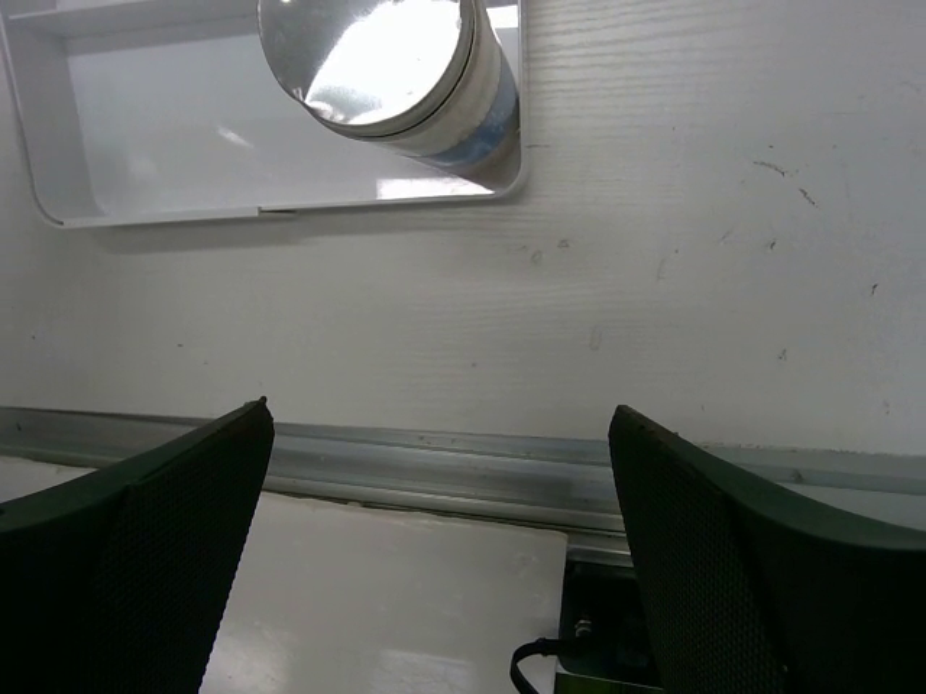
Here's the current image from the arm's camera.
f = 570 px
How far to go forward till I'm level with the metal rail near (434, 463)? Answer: Still 0.082 metres.
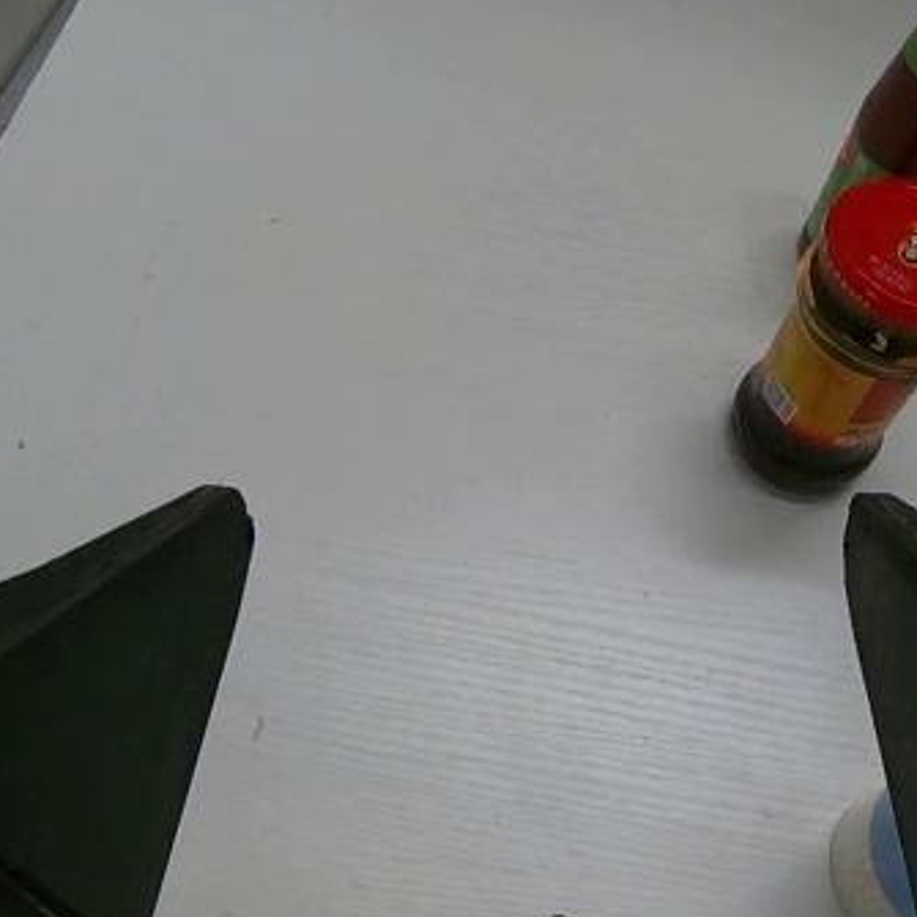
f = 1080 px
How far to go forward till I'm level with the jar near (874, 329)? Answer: Still 0.168 metres.
